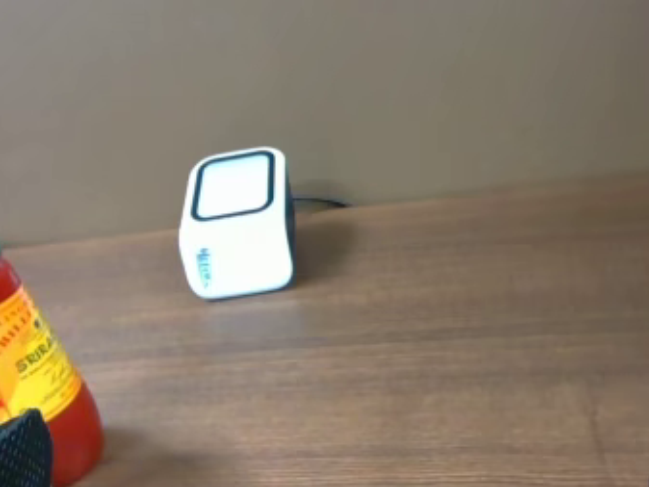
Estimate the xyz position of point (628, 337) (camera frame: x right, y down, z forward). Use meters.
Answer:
(0.190, 0.059, 0.383)

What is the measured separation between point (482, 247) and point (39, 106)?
18.33 inches

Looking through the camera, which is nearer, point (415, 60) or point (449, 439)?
point (449, 439)

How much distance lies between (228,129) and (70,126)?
0.168 metres

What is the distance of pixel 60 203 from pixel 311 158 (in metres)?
0.288

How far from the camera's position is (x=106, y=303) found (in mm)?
566

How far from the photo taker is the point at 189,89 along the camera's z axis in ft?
2.011

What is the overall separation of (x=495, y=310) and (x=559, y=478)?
5.89 inches

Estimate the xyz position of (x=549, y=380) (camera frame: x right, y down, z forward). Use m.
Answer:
(0.133, 0.080, 0.365)

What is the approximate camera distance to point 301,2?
0.557 m

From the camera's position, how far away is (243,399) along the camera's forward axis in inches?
16.11

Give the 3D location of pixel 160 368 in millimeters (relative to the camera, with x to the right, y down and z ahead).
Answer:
(-117, 90, 460)

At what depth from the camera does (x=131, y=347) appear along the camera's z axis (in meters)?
0.492

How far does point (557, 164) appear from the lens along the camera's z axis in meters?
0.595

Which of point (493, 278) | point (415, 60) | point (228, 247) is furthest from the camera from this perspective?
point (415, 60)

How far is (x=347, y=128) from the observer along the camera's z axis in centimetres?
60.9

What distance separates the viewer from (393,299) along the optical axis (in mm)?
477

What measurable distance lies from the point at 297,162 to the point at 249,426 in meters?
0.316

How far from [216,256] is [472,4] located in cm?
31.0

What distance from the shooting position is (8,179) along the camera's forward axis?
69.5 centimetres

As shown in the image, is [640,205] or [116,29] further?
[116,29]

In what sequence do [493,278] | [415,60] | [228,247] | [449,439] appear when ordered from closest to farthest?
1. [449,439]
2. [493,278]
3. [228,247]
4. [415,60]
